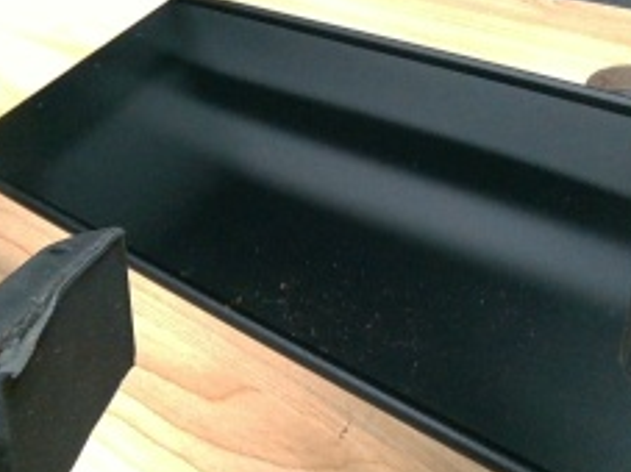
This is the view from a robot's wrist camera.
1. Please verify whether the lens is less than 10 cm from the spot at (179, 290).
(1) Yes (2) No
(2) No
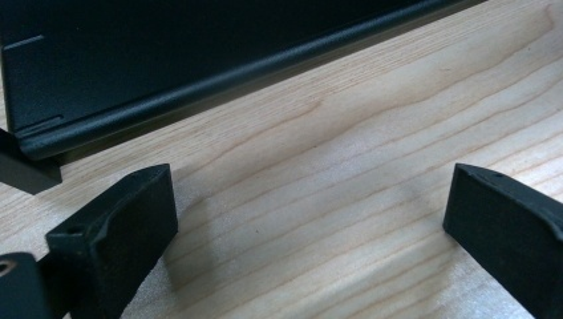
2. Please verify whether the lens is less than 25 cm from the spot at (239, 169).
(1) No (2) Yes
(2) Yes
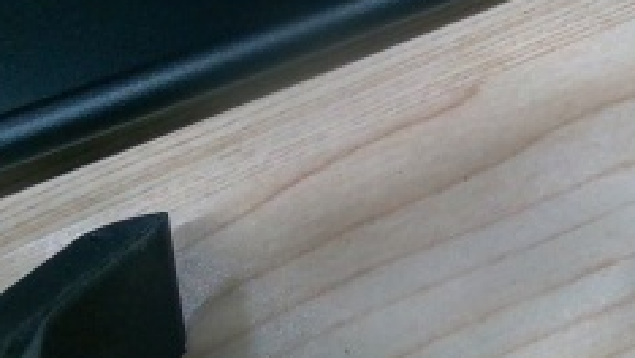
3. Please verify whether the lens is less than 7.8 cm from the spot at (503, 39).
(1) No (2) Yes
(1) No
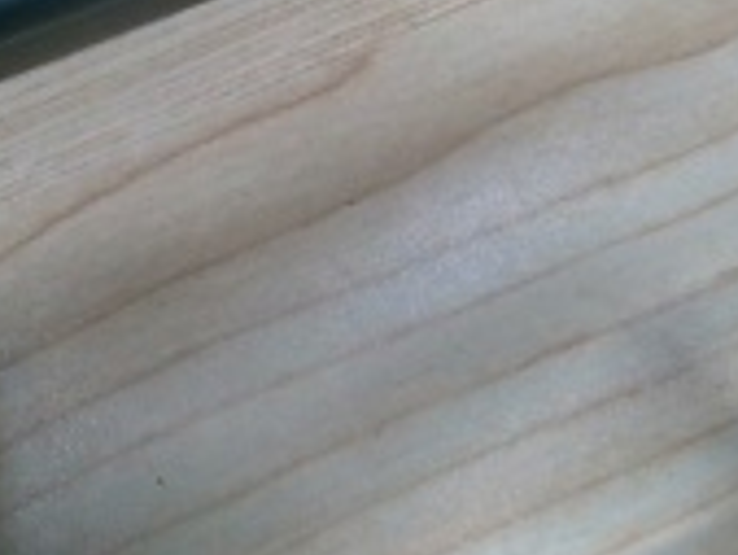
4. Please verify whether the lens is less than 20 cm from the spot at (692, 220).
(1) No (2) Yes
(2) Yes
